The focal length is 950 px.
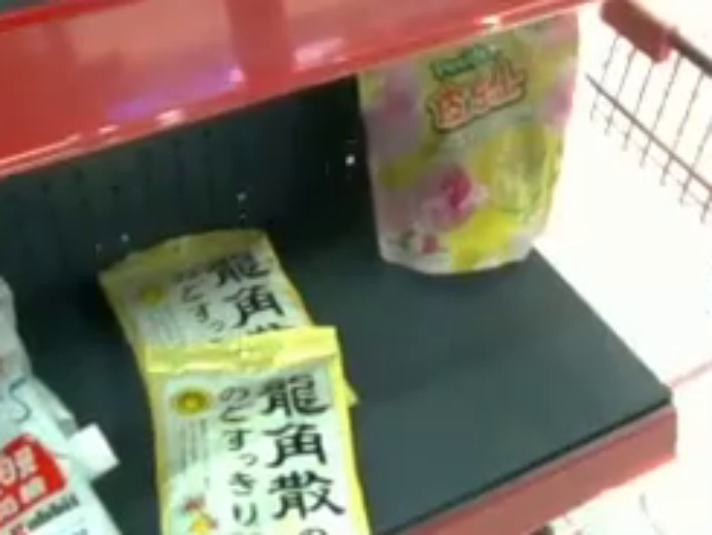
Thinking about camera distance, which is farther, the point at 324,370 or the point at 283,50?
the point at 324,370

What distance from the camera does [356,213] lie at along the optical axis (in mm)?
780

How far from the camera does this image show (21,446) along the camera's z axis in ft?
1.839

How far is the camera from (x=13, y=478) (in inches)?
21.60

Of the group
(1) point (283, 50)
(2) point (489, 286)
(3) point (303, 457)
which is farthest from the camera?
(2) point (489, 286)

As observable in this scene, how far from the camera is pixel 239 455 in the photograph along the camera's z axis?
1.942 ft

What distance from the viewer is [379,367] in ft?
2.221

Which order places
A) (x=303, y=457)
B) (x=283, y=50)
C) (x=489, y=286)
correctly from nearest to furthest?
(x=283, y=50), (x=303, y=457), (x=489, y=286)

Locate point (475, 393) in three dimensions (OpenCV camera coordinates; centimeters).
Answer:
(8.1, 8.9, 66.8)

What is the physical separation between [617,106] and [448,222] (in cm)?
14.9

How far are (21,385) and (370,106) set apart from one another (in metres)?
0.306

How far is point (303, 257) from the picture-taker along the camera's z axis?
2.440 feet

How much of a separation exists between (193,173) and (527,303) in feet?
0.879

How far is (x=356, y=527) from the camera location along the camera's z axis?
566 mm

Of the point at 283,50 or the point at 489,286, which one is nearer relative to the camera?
the point at 283,50

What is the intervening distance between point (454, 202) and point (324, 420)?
0.197 metres

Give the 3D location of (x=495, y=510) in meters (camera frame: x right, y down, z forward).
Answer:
(0.090, 0.160, 0.627)

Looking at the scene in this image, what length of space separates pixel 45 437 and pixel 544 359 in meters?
0.350

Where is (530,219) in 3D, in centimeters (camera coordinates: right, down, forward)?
(13.1, -3.5, 73.7)

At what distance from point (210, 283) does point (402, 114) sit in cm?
18.5

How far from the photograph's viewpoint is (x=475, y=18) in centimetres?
30.9

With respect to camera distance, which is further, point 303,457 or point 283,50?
point 303,457

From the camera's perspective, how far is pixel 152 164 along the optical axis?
2.220ft
